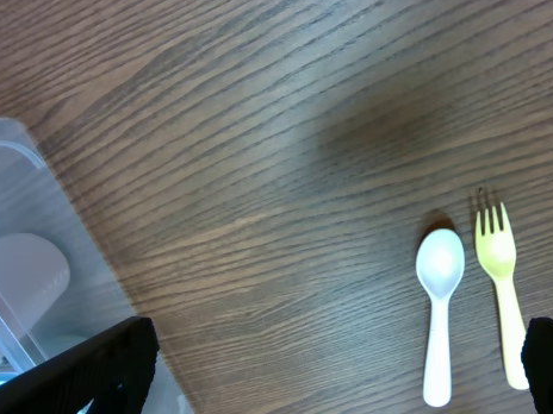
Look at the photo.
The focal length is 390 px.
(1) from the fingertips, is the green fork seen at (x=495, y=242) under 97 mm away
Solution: No
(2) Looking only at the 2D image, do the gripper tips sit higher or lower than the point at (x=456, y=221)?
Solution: Lower
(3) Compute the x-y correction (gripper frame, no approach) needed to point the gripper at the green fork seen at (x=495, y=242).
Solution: Right by 107 mm / down by 63 mm
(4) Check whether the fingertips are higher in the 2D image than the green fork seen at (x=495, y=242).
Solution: No
